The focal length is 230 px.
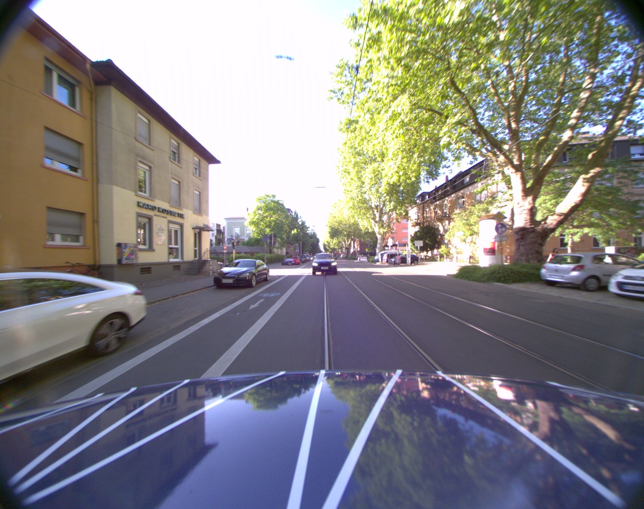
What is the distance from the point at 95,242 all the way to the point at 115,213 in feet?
5.13

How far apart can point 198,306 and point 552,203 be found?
2673 cm

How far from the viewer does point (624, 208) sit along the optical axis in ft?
56.8

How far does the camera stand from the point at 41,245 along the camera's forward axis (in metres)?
8.63

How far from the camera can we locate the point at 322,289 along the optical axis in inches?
422

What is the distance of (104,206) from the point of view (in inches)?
420

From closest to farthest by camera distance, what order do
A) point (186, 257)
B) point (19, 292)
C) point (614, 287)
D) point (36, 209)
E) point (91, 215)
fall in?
1. point (19, 292)
2. point (614, 287)
3. point (36, 209)
4. point (91, 215)
5. point (186, 257)

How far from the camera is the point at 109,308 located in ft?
12.4

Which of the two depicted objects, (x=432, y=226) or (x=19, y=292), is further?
(x=432, y=226)

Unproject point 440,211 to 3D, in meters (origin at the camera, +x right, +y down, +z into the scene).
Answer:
(22.64, -8.87, 43.74)

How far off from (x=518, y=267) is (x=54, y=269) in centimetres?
2123

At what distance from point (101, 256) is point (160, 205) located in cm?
444

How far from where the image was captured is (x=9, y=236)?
7.76 meters

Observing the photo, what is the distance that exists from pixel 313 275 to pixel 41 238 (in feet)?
44.9

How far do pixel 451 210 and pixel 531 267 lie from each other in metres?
32.3

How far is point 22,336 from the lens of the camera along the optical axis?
269cm

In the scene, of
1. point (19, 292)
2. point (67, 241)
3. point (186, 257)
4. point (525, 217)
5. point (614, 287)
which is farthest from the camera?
point (186, 257)

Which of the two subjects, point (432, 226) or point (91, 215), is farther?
point (432, 226)

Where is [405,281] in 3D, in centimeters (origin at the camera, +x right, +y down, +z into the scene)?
(485, 146, 1334)

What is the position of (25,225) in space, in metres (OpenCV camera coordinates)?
(-10.76, -1.15, 8.18)

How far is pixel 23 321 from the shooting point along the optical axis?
108 inches

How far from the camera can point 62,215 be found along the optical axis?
949 cm

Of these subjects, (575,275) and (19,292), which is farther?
(575,275)
